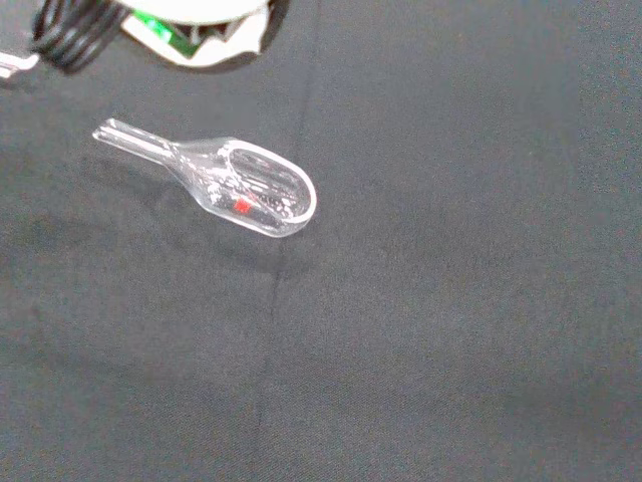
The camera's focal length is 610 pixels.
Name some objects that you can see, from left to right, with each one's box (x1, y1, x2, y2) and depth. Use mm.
1. white plastic part: [0, 51, 39, 79]; 311 mm
2. clear glass scoop: [93, 118, 317, 238]; 285 mm

